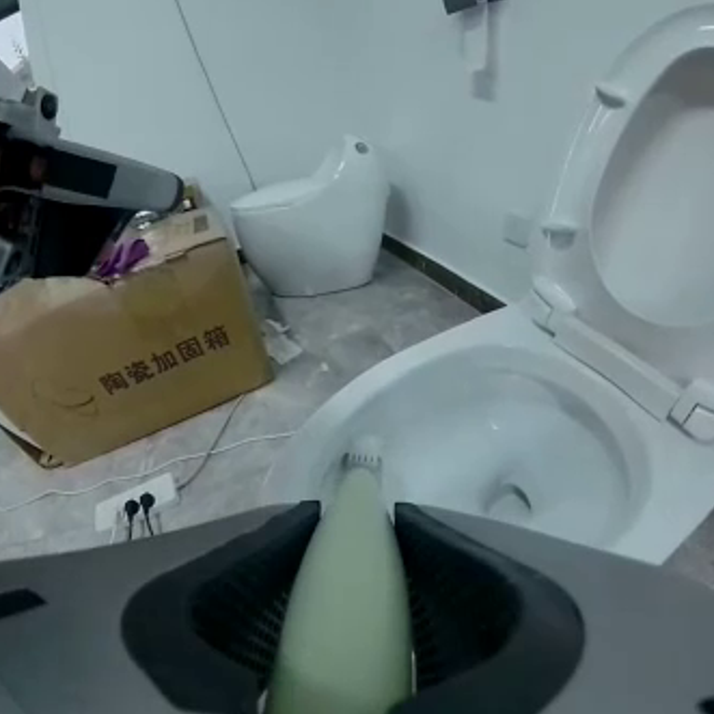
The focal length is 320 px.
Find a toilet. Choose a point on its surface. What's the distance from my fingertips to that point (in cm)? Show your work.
Where the fingertips would meet: pixel (342, 500), depth ~ 10.7 cm
Toilet: pixel (309, 236), depth ~ 121.5 cm
Forward = object depth - fingertip depth = 121.5 - 10.7 = 110.8 cm
Right of the fingertips ~ -19.8 cm
Down from the fingertips ~ -48.5 cm
Straight-line distance = sqrt(forward**2 + right**2 + down**2) = sqrt(110.8**2 + (-19.8)**2 + (-48.5)**2) = 122.6 cm
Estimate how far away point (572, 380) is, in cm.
38.5
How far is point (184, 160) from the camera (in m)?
1.421
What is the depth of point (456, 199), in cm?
110.7
